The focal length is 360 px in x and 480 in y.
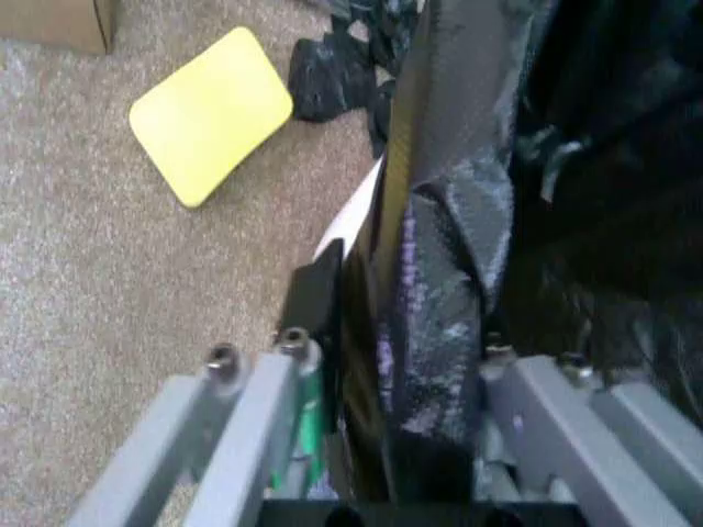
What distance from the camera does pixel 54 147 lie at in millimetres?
246

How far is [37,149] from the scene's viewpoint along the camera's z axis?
241 millimetres

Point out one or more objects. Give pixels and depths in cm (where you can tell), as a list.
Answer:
- garbage bag (438, 251): 8.2 cm
- narrow white strip (349, 213)

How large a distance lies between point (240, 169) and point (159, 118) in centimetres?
6.7

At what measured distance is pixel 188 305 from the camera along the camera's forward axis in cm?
27.4

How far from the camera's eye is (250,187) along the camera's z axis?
0.306 metres

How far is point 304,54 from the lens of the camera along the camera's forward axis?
1.095 feet

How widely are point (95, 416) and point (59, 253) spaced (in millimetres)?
87

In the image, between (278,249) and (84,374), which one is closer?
(84,374)

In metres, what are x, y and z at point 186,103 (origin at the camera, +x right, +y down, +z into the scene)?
(-0.122, -0.092, 0.264)

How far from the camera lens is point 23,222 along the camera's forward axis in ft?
0.769

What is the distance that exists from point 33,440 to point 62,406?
0.77 inches

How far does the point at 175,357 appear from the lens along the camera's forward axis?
10.52 inches

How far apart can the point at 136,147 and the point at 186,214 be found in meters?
0.051

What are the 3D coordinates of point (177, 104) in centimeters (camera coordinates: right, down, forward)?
(-12.8, -9.0, 26.2)

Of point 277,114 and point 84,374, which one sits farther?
point 277,114

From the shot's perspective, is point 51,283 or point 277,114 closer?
point 51,283

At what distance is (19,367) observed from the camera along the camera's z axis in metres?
0.226
